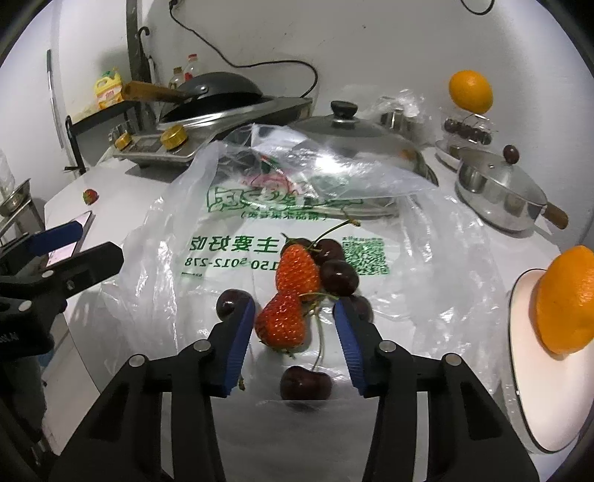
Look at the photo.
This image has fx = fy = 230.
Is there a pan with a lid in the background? Yes, there is.
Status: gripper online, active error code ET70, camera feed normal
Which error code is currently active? The active error code is ET70.
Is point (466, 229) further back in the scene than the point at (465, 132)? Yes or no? No.
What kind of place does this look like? A kitchen with a white countertop
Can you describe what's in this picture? A gripper's two fingers are positioned around strawberries and dark cherries on a clear plastic bag with green print, with cookware and oranges around them on a white kitchen counter.
